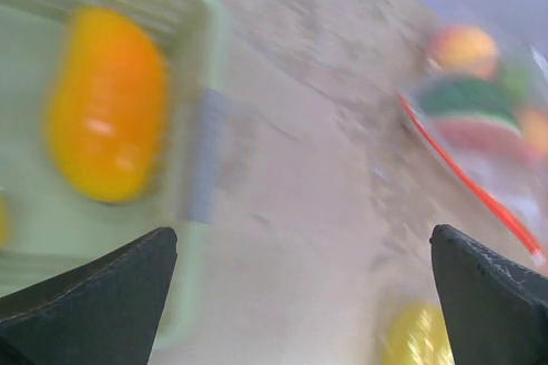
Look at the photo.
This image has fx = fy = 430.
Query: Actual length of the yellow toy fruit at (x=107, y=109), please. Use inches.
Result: That's around 4.4in.
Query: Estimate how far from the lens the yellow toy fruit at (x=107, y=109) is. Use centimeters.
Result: The yellow toy fruit at (x=107, y=109) sits about 24.4cm away.
